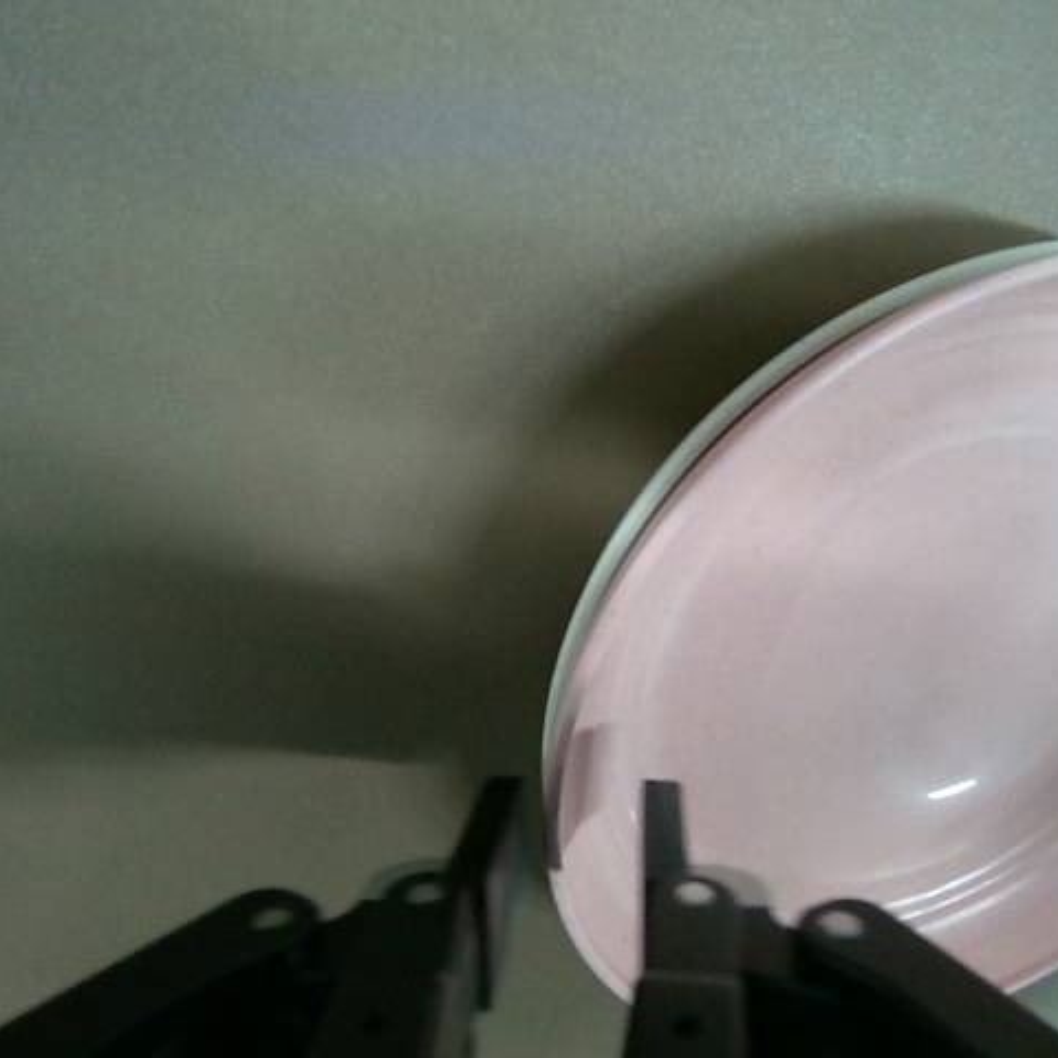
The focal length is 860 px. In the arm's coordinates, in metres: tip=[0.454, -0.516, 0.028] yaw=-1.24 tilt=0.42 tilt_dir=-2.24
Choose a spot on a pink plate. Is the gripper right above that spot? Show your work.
Pink plate: at (964, 618)
Going straight down, the gripper lands at: (579, 852)
Offset right in the picture ≈ 0.088 m
Offset up in the picture ≈ 0.030 m
Picture right, in the arm's axes = (cos(yaw), sin(yaw)) = (cos(-1.24), sin(-1.24)) = (0.325, -0.946)
Picture up, in the arm's axes = (-sin(yaw), cos(yaw)) = (0.946, 0.325)
Move = offset right × picture right + offset up × picture up = 0.088 × (0.325, -0.946) + 0.030 × (0.946, 0.325) = (0.057, -0.073) m
New position = tip + move = (0.454, -0.516) + (0.057, -0.073) = (0.511, -0.589) m
Length of the move = √(0.057² + (-0.073)²) = 0.093 m
Lined up (within 0.02 m)? 0.093 ≥ 0.02, so no
